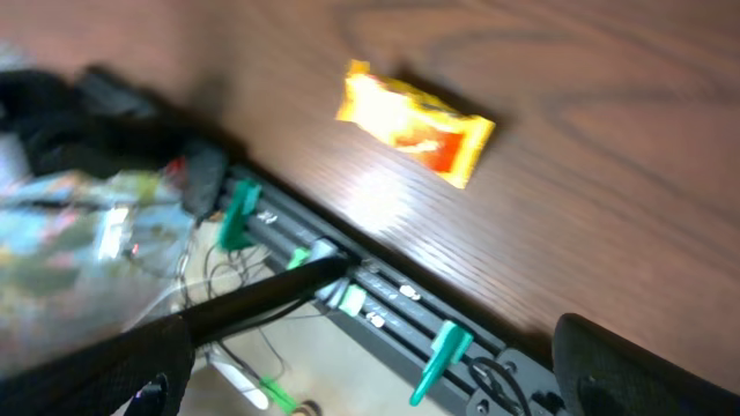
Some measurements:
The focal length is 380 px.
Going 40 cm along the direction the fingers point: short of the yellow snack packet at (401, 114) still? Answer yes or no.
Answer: No.
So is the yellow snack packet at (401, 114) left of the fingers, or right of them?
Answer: Right.
